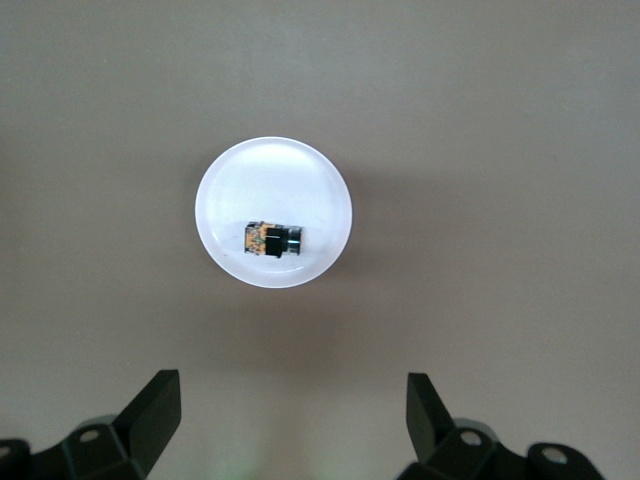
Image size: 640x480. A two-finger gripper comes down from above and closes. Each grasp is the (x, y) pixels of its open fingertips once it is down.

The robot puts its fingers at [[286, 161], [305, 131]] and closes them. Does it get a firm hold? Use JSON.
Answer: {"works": true}

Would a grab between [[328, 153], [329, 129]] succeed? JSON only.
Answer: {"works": false, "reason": "finger_hits_object"}

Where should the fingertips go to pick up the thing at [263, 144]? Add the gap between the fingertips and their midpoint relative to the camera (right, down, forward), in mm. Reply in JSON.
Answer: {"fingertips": [[198, 180], [221, 189]], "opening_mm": 29, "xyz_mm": [-135, -68, 461]}

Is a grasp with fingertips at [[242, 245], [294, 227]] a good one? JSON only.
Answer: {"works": false, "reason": "finger_hits_object"}

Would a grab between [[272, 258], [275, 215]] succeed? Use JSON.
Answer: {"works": true}

